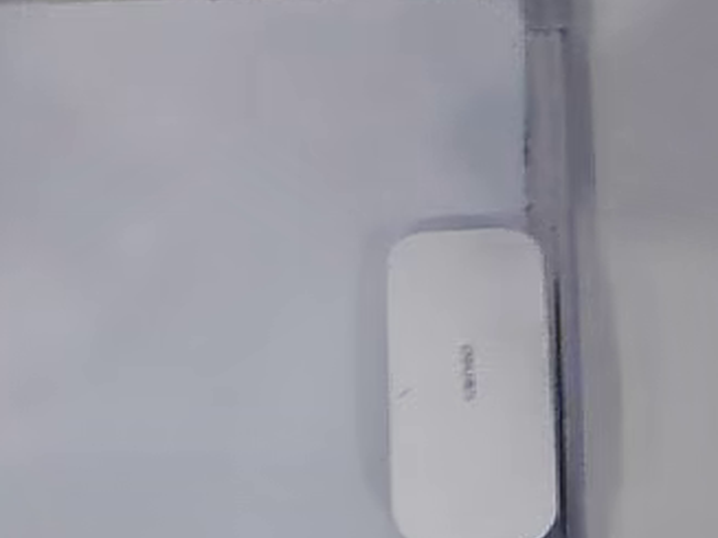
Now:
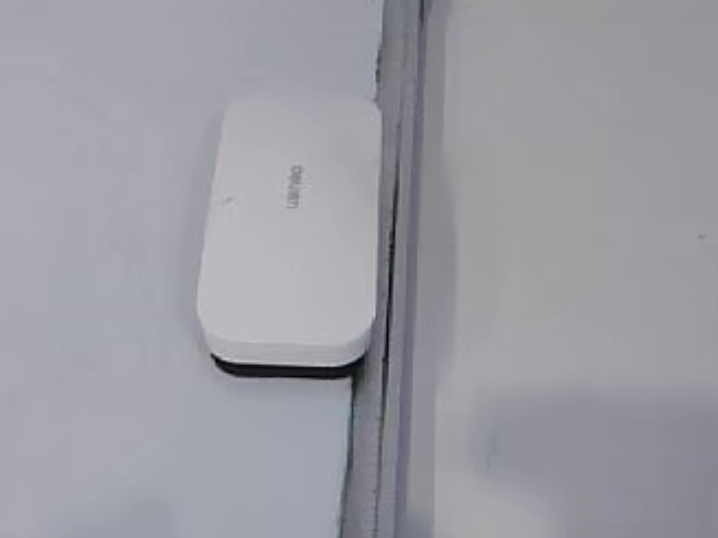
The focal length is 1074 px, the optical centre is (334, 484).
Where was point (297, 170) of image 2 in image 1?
[468, 350]
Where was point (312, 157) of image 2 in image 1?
[481, 329]
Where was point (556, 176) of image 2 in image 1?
[716, 268]
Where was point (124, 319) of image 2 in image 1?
[318, 491]
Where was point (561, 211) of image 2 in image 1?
out of view
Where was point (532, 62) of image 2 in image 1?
[686, 110]
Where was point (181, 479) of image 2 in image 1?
out of view
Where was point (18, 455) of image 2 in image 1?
out of view
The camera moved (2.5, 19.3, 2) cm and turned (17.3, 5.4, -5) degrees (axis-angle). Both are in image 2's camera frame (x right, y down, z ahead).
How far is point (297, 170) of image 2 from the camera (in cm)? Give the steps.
Match in image 1: (468, 350)
Lens distortion: small
Corrected for the turn = (468, 350) rotated by (-17.3, -5.4, 5) degrees = (363, 684)
Parallax in y = 684 − 170 = 514 px
Pixels from centre = 684 − 484 = 200 px
Depth = (focal length × move down − pixels from centre × move ahead) / parallax = (1074 × 19.3 − 200 × 2) / 514 = (20728.2 − 400) / 514 = 20328.2 / 514 = 39.5 cm
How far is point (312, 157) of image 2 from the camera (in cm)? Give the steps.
Match in image 1: (481, 329)
Lens distortion: small
Corrected for the turn = (481, 329) rotated by (-17.3, -5.4, 5) degrees = (377, 665)
Parallax in y = 665 − 157 = 508 px
Pixels from centre = 665 − 484 = 181 px
Depth = (focal length × move down − pixels from centre × move ahead) / parallax = (1074 × 19.3 − 181 × 2) / 508 = (20728.2 − 362) / 508 = 20366.2 / 508 = 40.1 cm
